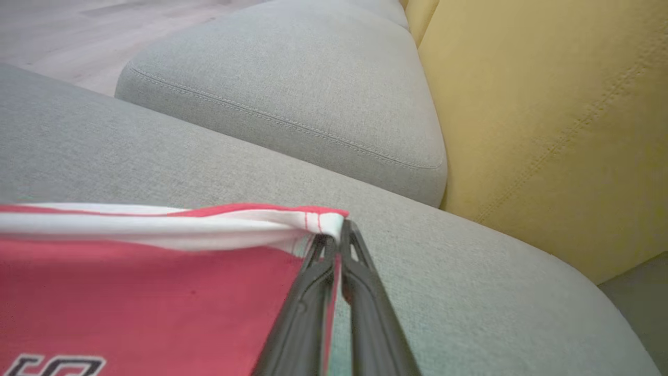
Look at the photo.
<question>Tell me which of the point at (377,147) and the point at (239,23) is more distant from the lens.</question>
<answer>The point at (239,23)</answer>
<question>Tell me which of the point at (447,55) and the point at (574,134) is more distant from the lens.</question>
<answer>The point at (447,55)</answer>
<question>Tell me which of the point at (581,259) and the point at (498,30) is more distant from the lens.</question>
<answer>The point at (498,30)</answer>
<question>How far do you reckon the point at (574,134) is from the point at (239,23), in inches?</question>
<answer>~25.9in</answer>
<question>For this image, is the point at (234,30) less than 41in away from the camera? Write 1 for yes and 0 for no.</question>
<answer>1</answer>
